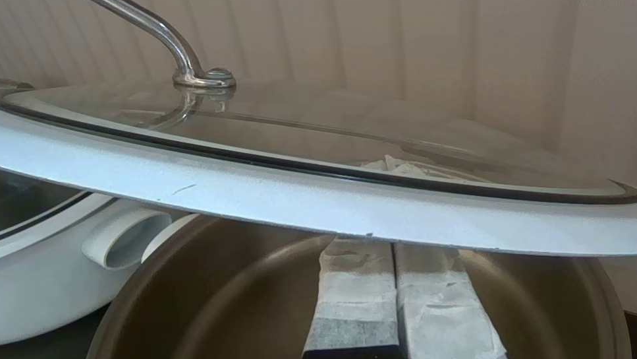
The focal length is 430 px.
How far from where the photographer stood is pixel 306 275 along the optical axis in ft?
1.323

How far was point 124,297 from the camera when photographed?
0.316 meters

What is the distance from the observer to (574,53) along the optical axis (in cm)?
33.3

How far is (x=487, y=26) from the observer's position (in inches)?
14.29

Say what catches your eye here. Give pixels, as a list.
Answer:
- lid (324,201)

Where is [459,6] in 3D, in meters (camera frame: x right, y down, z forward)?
(0.124, -0.151, 0.368)

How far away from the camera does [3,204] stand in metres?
0.563

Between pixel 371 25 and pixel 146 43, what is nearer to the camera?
pixel 371 25

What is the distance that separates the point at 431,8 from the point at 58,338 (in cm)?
48.5

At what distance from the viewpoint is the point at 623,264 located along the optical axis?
14.31 inches

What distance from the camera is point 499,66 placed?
1.229ft

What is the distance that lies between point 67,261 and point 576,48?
19.66 inches

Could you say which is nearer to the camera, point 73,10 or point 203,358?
point 203,358

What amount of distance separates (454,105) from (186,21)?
1.251ft

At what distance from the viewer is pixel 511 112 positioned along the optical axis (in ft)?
1.275

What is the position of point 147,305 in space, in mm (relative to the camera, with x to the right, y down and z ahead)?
(-128, 95, 325)

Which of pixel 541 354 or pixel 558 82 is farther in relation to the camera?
pixel 558 82
